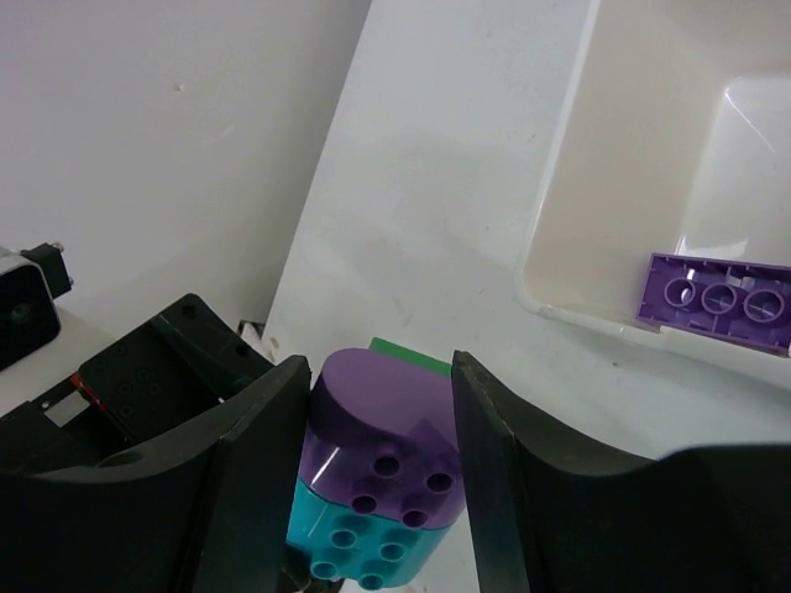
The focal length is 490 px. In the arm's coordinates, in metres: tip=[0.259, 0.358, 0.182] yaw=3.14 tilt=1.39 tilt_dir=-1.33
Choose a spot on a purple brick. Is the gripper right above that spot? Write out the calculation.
Purple brick: at (384, 433)
Where the gripper would land: (406, 367)
Offset right in the image ≈ 0.008 m, after correcting for the viewing angle (in raw pixels, the point is left of the landing spot)
Offset up in the image ≈ -0.022 m
Image right, in the arm's axes = (cos(yaw), sin(yaw)) = (cos(3.14), sin(3.14)) = (-1.000, 0.002)
Image up, in the arm's axes = (-sin(yaw), cos(yaw)) = (-0.002, -1.000)
Move = offset right · image right + offset up · image up = 0.008 · (-1.000, 0.002) + (-0.022) · (-0.002, -1.000) = (-0.008, 0.022) m
Goal = tip + move = (0.259, 0.358) + (-0.008, 0.022) = (0.251, 0.380) m
Length of the move = √((-0.008)² + 0.022²) = 0.023 m
Lined up (within 0.02 m)? 0.023 ≥ 0.02, so no
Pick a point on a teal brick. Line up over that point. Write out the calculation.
Teal brick: at (360, 544)
Where the gripper would land: (406, 367)
Offset right in the image ≈ -0.021 m
Offset up in the image ≈ -0.052 m
Image right, in the arm's axes = (cos(yaw), sin(yaw)) = (cos(3.14), sin(3.14)) = (-1.000, 0.002)
Image up, in the arm's axes = (-sin(yaw), cos(yaw)) = (-0.002, -1.000)
Move = offset right · image right + offset up · image up = -0.021 · (-1.000, 0.002) + (-0.052) · (-0.002, -1.000) = (0.021, 0.052) m
Goal = tip + move = (0.259, 0.358) + (0.021, 0.052) = (0.280, 0.410) m
Length of the move = √(0.021² + 0.052²) = 0.056 m
Already lined up (within 0.02 m)? 0.056 ≥ 0.02, so no
